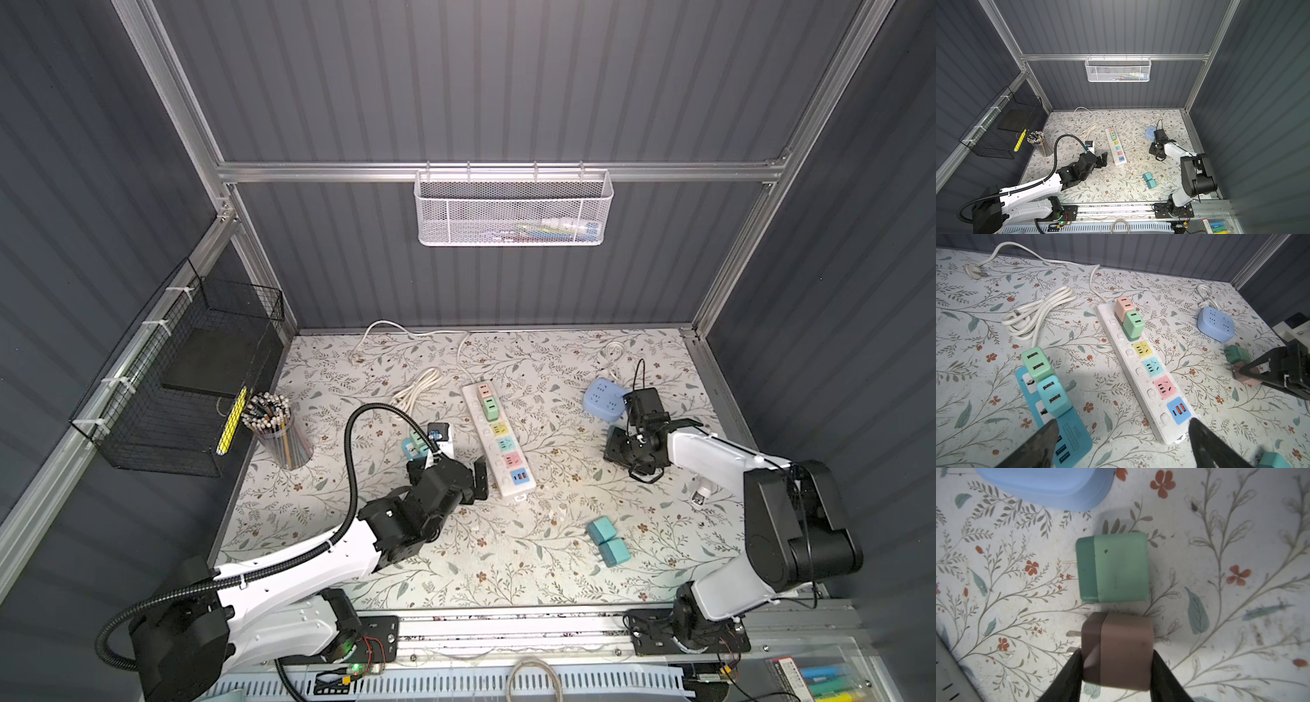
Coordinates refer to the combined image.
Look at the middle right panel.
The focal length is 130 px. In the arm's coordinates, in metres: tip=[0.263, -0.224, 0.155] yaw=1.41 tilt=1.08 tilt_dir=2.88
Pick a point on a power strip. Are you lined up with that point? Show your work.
Power strip: at (1130, 352)
Going straight down, the gripper lands at: (1103, 439)
Error right in the image: about 0.040 m
Error up in the image: about 0.137 m
Image right, in the arm's axes = (cos(yaw), sin(yaw)) = (cos(1.41), sin(1.41)) = (0.160, 0.987)
Image up, in the arm's axes = (-sin(yaw), cos(yaw)) = (-0.987, 0.160)
Move = error right * image right + error up * image up = 0.040 * (0.160, 0.987) + 0.137 * (-0.987, 0.160) = (-0.129, 0.061) m
Goal = tip + move = (0.263, -0.224) + (-0.129, 0.061) = (0.134, -0.163) m
Distance to move = sqrt((-0.129)^2 + 0.061^2) = 0.143 m
Lined up (within 0.02 m)? 0.143 >= 0.02, so no
